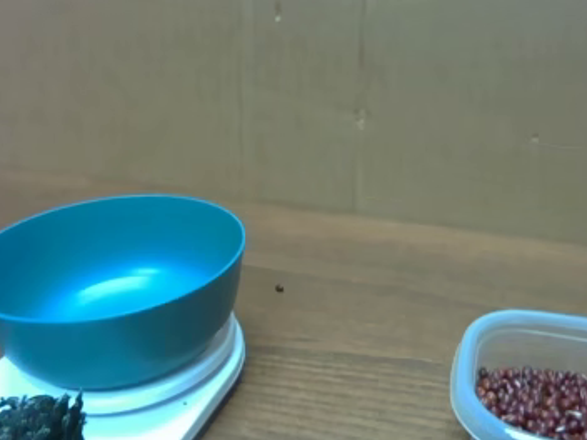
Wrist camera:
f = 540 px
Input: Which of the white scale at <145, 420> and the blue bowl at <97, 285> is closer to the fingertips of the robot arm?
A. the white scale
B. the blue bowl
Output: A
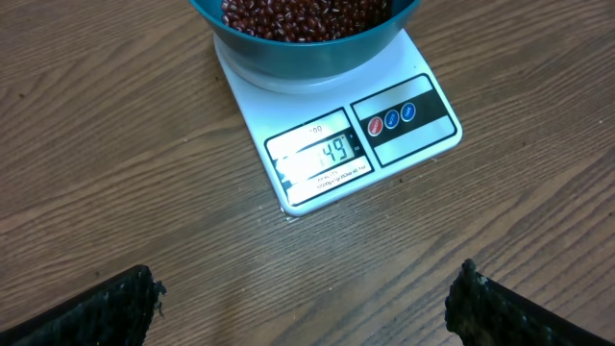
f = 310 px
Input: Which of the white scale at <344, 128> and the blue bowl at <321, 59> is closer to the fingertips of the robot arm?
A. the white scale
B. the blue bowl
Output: B
